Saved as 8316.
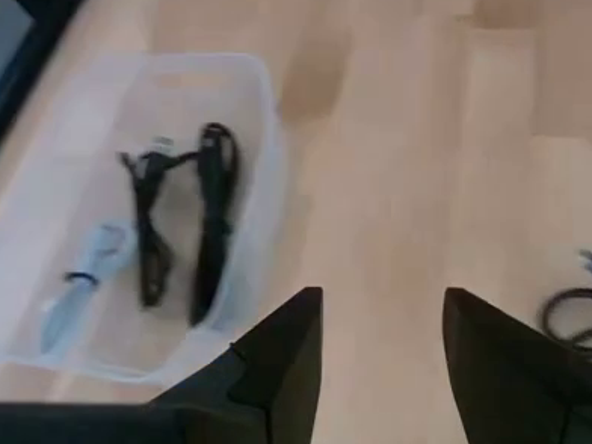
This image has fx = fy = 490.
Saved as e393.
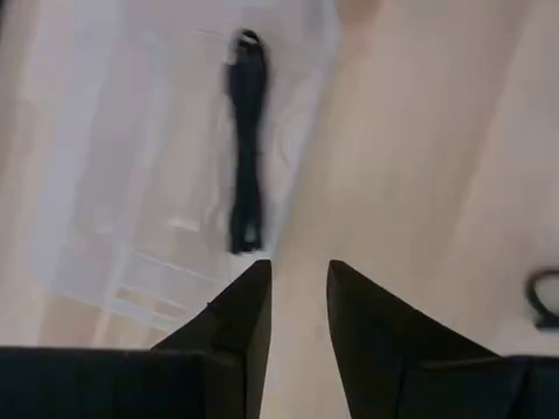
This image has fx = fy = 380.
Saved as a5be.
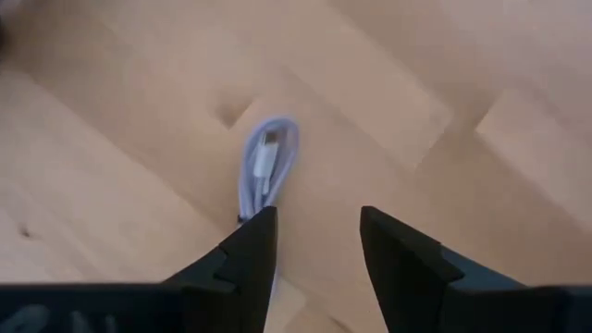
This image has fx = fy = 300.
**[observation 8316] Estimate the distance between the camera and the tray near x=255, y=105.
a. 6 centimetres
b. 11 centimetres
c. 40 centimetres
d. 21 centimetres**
c.

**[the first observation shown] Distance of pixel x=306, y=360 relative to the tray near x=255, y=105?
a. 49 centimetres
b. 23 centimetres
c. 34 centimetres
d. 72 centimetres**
c.

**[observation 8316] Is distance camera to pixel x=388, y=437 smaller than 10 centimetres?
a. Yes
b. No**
b.

